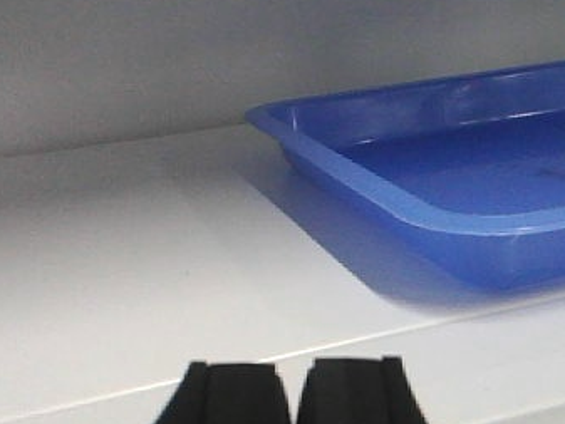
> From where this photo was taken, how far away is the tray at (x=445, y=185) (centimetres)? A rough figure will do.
40 centimetres
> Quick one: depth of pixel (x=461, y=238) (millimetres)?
258 millimetres
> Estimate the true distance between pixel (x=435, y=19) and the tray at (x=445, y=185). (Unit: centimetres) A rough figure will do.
27 centimetres
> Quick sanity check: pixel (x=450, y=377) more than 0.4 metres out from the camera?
nope
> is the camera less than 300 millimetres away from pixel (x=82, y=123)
nope
